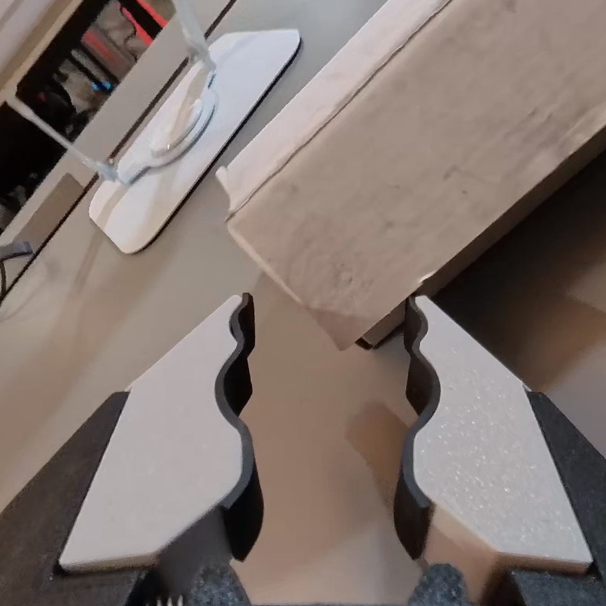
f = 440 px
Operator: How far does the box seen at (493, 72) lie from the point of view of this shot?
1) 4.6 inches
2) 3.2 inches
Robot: 1
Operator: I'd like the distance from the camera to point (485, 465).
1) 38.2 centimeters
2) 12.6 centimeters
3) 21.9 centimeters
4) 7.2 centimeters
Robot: 4
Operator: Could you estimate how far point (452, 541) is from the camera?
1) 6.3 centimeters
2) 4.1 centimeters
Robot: 1
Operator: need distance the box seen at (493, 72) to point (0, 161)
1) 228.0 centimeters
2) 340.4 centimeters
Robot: 1
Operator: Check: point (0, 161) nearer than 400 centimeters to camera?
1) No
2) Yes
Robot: 2
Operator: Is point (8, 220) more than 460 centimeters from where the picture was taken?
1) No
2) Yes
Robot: 1
